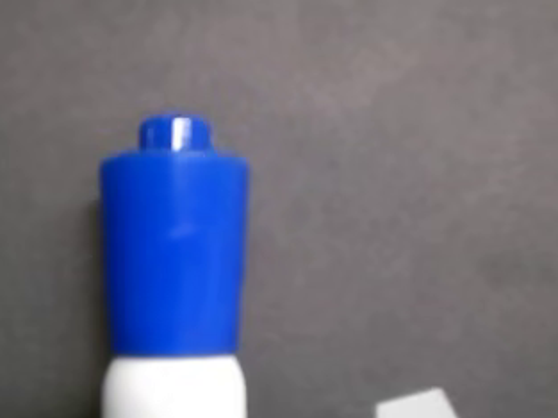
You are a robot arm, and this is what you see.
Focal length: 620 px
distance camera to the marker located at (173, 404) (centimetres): 6.3
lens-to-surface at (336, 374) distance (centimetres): 8.5
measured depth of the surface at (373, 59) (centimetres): 9.1
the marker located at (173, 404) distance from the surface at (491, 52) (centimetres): 6.6
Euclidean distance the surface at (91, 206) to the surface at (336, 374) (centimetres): 4.0
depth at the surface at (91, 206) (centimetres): 8.1
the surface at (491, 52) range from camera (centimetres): 9.4
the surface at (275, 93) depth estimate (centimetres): 8.8
